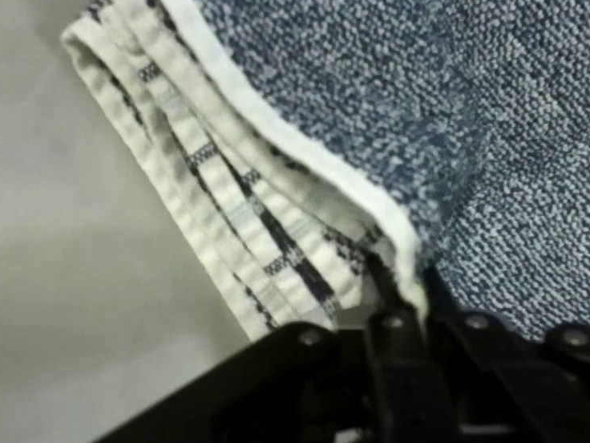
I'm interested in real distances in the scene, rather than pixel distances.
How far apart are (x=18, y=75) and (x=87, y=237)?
0.165 ft

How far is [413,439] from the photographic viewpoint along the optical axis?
0.08 metres

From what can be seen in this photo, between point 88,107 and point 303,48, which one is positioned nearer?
point 303,48

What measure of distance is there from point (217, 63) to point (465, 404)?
0.323 feet

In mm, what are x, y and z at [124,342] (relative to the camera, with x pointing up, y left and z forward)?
(-37, 53, 182)

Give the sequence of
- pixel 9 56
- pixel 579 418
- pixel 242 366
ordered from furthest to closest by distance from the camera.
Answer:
pixel 9 56 → pixel 242 366 → pixel 579 418

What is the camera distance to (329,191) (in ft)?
0.52

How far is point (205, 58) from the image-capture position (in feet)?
0.48

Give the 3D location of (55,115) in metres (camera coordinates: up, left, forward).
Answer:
(0.031, 0.071, 0.175)

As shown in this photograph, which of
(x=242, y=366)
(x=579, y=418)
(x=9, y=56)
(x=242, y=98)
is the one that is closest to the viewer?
(x=579, y=418)

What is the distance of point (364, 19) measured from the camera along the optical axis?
16.7 centimetres

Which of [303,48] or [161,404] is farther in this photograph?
[303,48]

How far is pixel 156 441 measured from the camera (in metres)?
0.09

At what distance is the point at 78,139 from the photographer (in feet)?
0.58

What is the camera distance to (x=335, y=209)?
0.525 ft

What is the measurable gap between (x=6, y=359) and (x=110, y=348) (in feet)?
0.09

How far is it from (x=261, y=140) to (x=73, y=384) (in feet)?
0.30

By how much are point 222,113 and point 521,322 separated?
12.4cm

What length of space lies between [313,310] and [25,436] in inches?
3.57

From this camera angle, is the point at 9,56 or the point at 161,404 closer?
the point at 161,404

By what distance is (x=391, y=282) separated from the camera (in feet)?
0.49

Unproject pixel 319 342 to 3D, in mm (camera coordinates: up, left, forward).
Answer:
(-24, -5, 118)

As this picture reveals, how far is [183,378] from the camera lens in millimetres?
190
